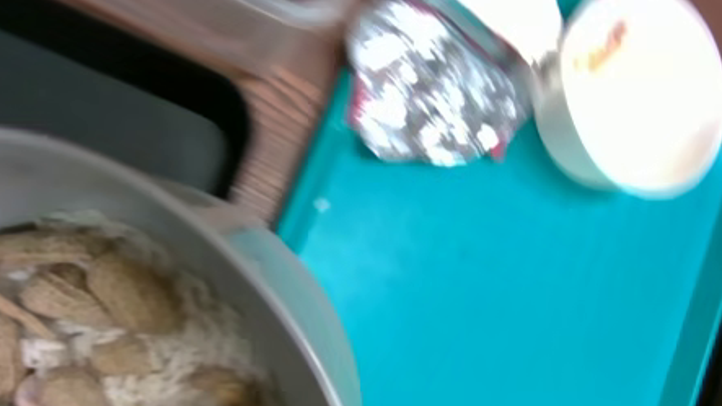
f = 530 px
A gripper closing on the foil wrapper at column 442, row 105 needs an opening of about 9.7 centimetres.
